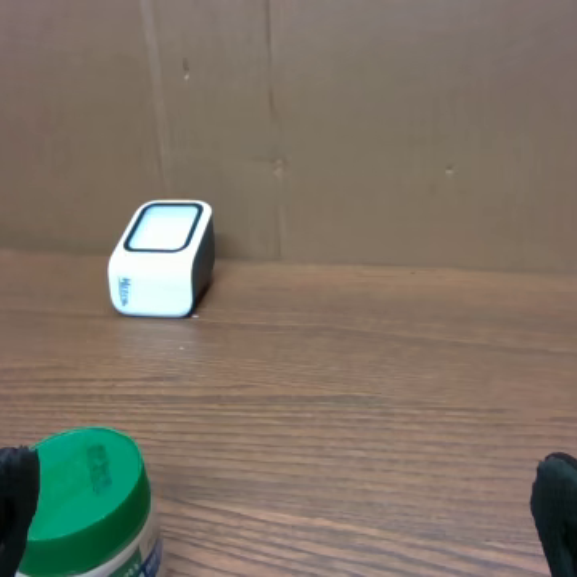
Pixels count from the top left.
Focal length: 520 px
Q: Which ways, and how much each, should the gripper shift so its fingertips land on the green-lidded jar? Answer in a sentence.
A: To bring the fingertips to the green-lidded jar, the gripper must move 8.0 centimetres left, 10.9 centimetres down and 7.9 centimetres forward.
